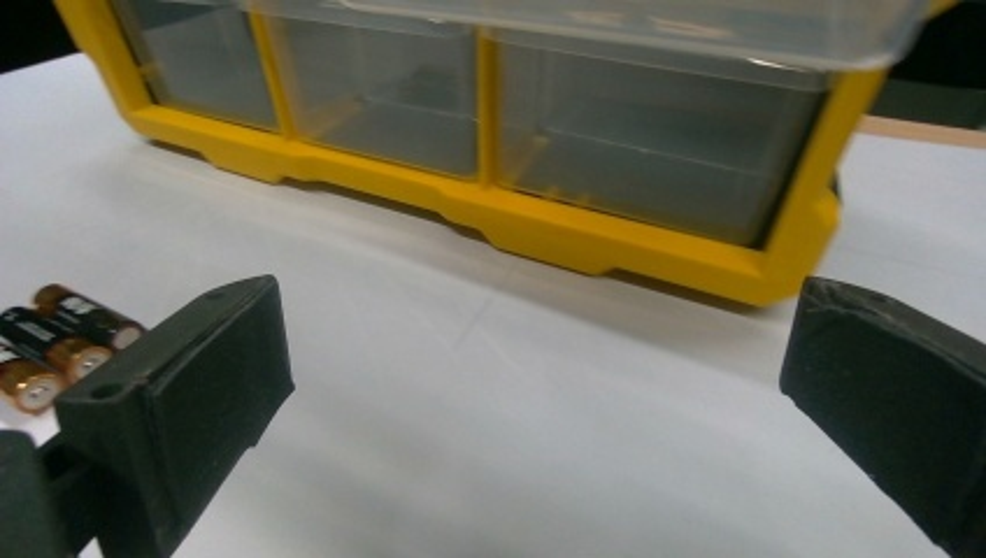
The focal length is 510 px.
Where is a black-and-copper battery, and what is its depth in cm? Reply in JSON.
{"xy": [38, 338], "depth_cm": 18.0}
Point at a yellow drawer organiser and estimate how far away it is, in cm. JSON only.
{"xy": [631, 149], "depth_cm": 19.5}
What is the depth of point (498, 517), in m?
0.14
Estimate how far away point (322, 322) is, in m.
0.20
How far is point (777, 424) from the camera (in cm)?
16.6
